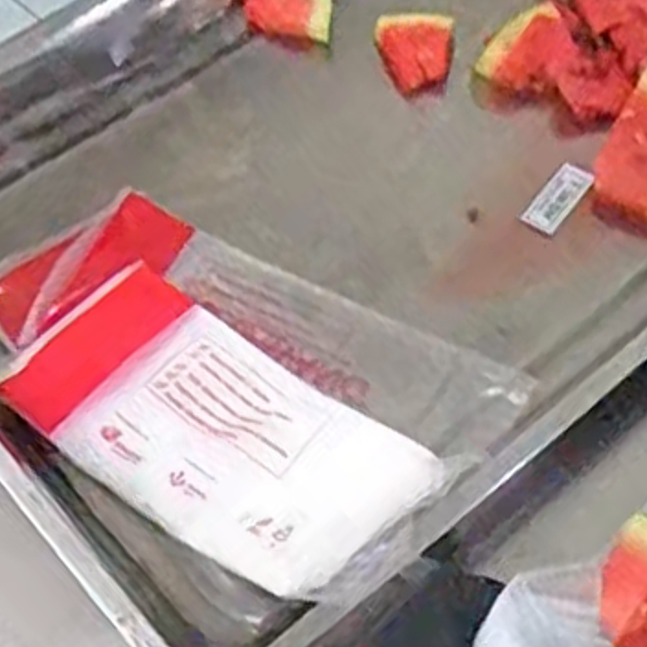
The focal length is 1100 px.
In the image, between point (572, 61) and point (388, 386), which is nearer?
point (388, 386)

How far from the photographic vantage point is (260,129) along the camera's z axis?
70.4cm

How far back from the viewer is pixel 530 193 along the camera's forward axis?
0.66 meters

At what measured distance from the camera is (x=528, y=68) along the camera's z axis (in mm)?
703

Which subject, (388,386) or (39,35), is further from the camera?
(39,35)

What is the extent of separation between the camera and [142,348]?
0.60 m

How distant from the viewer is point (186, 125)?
70.5 cm

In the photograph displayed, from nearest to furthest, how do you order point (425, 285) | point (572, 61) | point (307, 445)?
point (307, 445)
point (425, 285)
point (572, 61)

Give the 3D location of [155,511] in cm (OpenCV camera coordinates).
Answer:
(-8.2, 9.3, 54.1)

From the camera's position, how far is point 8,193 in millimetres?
670

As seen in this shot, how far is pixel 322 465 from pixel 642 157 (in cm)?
26.6

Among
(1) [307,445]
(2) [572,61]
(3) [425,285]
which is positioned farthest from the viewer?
(2) [572,61]

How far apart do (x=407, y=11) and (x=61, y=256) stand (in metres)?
0.27

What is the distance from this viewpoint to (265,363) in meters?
0.59

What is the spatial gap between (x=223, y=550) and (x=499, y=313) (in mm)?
205

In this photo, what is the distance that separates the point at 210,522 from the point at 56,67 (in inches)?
12.28

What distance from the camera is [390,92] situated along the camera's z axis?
2.333ft

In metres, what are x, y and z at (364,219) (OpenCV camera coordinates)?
(0.025, -0.060, 0.655)

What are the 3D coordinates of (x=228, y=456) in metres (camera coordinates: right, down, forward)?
(-0.047, 0.067, 0.555)

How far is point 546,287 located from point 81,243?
10.39 inches

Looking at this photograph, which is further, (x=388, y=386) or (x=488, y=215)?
(x=488, y=215)

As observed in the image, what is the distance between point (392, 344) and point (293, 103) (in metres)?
0.20

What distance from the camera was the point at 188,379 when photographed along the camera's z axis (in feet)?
1.92
